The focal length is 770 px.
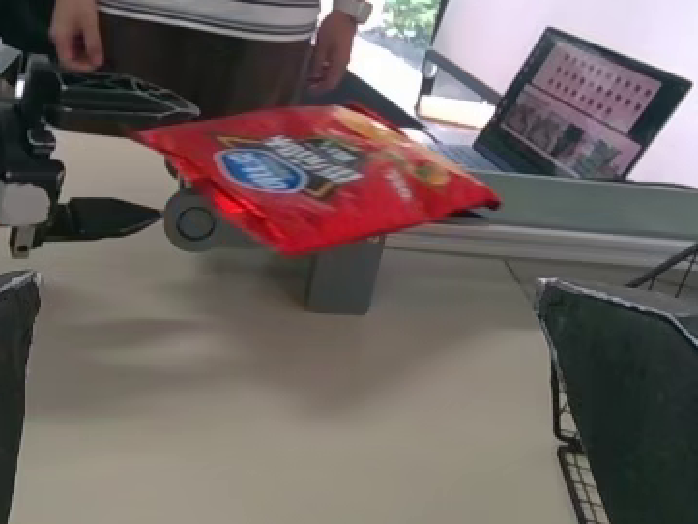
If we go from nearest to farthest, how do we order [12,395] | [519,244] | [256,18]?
[12,395]
[519,244]
[256,18]

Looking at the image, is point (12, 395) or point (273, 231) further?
point (273, 231)

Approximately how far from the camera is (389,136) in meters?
0.546

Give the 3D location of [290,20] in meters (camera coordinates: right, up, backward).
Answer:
(-0.076, 0.316, -0.983)

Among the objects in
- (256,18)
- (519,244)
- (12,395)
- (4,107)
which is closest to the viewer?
(12,395)

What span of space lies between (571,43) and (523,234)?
79.0cm

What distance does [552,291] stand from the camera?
10.6 cm

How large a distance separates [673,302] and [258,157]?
0.369 m

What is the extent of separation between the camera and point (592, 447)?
99 mm

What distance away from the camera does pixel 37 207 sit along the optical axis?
14.36 inches

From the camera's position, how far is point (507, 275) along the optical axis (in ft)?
1.948

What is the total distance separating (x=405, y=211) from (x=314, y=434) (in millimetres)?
139

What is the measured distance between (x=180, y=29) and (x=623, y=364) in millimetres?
978

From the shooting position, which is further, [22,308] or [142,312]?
[142,312]

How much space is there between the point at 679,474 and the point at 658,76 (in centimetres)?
108.2

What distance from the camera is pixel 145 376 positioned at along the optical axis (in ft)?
1.317

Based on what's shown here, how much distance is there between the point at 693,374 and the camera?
0.261 feet

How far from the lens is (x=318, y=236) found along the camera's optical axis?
390mm

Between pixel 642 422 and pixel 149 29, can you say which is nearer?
pixel 642 422

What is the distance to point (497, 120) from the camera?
52.77 inches

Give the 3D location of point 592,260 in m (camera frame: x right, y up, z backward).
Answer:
(0.160, 0.002, -0.540)

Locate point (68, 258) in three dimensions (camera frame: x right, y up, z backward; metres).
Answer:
(-0.182, 0.002, -0.479)

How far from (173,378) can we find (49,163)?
13.1 centimetres
